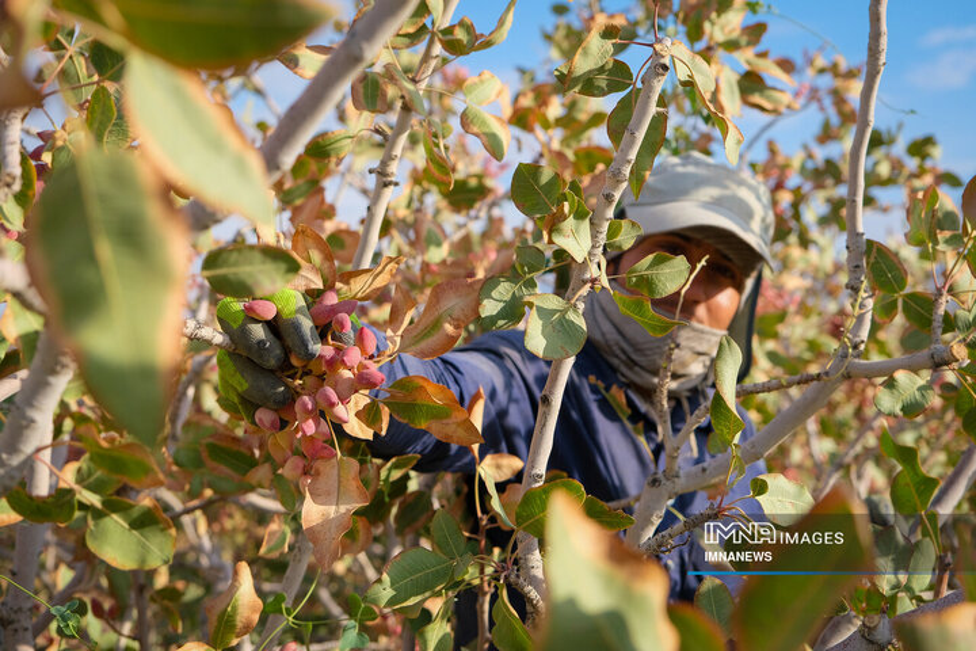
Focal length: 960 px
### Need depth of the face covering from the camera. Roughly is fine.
54 in

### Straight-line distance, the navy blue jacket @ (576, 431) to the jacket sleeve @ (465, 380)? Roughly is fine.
10 in

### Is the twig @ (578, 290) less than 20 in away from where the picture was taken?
no

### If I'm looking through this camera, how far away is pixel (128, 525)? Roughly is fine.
30 in

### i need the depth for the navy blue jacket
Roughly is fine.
54 in

